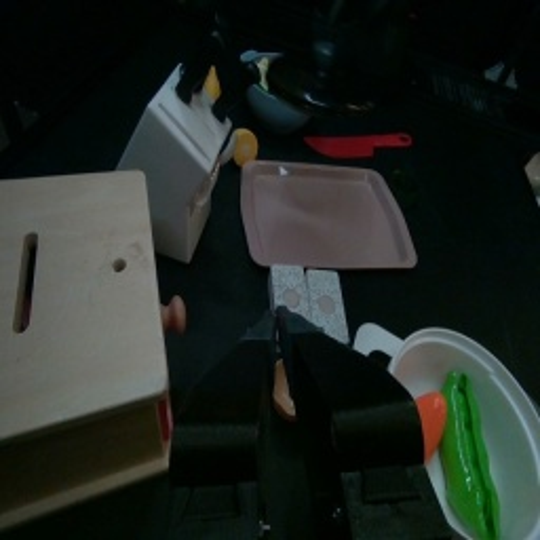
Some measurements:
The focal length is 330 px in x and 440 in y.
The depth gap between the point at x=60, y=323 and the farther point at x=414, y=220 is 282 millimeters.
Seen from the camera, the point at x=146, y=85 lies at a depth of 552 millimeters.
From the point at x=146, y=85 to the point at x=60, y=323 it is 443 millimeters.
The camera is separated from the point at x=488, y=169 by 590 millimeters.
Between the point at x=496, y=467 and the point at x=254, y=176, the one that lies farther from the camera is the point at x=254, y=176.
